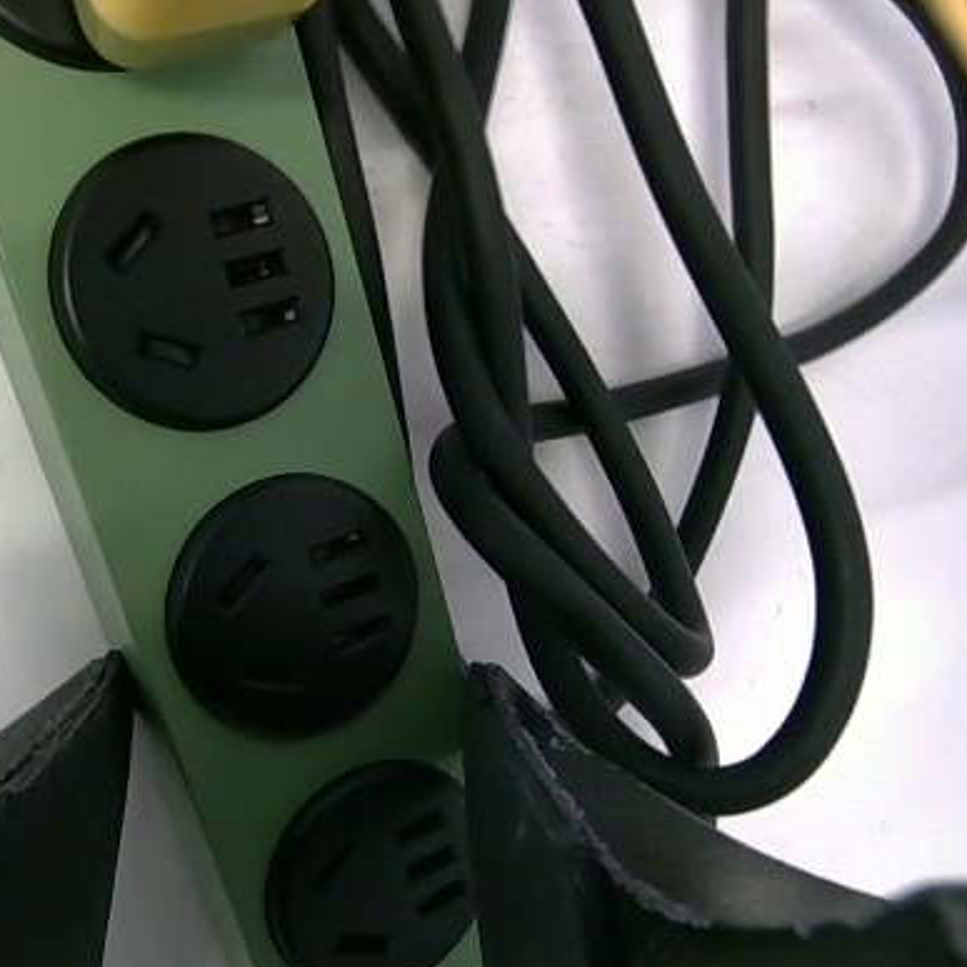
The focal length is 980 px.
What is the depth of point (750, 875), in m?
0.071
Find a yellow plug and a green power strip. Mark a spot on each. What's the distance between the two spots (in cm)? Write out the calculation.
Yellow plug: at (148, 11), depth ≈ 10.0 cm
Green power strip: at (21, 123), depth ≈ 11.2 cm
Offset across the image ≈ 1.8 cm
Depth offset = 11.2 − 10.0 = 1.2 cm
Distance = √(offset across the image² + depth offset²) = √(1.8² + 1.2²) = 2.2 cm
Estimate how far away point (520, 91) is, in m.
0.168
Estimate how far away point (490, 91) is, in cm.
15.9
